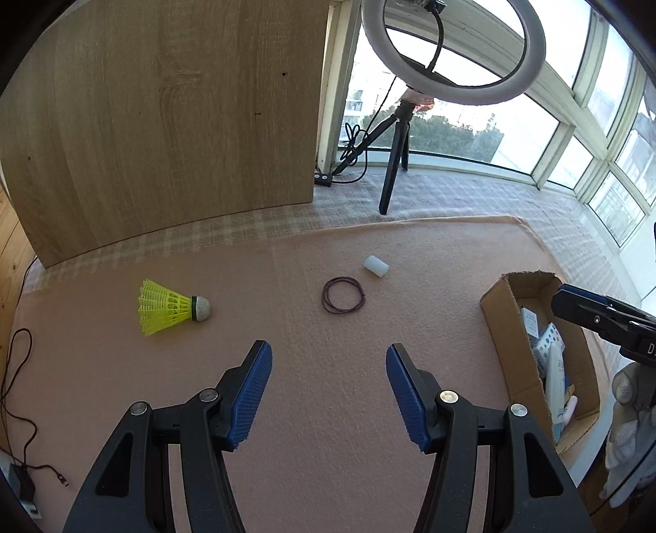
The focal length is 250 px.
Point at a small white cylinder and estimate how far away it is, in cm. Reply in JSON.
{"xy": [372, 263], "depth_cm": 32.5}
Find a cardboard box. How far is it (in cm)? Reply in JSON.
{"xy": [531, 291], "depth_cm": 32.7}
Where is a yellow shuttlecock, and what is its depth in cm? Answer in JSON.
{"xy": [162, 308], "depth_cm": 21.7}
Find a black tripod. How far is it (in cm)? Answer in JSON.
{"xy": [402, 115], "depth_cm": 34.5}
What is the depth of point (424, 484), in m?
0.182
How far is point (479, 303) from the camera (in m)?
0.323
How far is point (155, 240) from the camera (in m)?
0.315
